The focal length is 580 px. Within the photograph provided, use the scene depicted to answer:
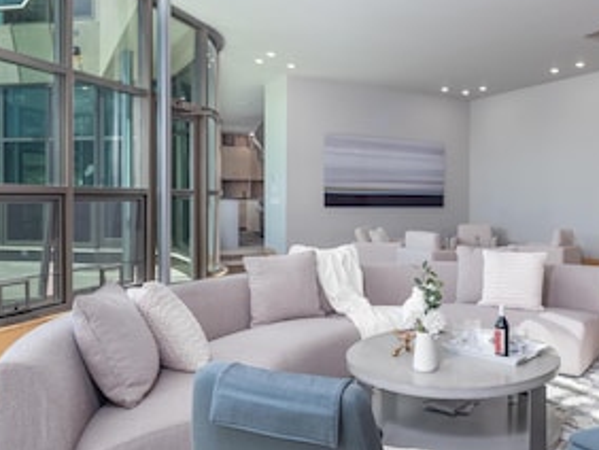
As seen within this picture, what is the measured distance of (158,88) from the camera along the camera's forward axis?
5.84 m

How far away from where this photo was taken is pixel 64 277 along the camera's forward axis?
4953mm

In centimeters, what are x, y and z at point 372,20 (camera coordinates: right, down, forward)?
(79, -211, 585)

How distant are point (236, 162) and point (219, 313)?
11.7 m

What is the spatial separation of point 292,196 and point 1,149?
4698 mm

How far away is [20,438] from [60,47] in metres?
3.45

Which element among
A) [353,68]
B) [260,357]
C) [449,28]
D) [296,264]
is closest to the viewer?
[260,357]

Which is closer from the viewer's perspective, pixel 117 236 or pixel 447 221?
pixel 117 236

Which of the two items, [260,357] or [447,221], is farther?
[447,221]

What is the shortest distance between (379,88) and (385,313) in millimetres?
5979

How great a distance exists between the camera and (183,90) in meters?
6.59

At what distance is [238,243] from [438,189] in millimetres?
5750

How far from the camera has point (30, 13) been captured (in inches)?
185

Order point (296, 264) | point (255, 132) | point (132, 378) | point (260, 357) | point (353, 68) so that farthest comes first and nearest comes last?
point (255, 132)
point (353, 68)
point (296, 264)
point (260, 357)
point (132, 378)

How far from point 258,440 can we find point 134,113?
16.4ft

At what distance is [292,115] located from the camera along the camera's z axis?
344 inches

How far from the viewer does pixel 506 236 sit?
9.52 m

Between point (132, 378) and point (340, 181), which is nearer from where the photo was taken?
point (132, 378)

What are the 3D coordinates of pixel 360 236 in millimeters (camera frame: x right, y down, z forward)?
(927, 157, 8241)

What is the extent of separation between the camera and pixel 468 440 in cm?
279

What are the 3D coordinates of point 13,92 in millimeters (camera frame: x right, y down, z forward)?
(-1935, -954, 4607)

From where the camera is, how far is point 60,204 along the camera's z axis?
4923 millimetres

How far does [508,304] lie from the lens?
4.28 m
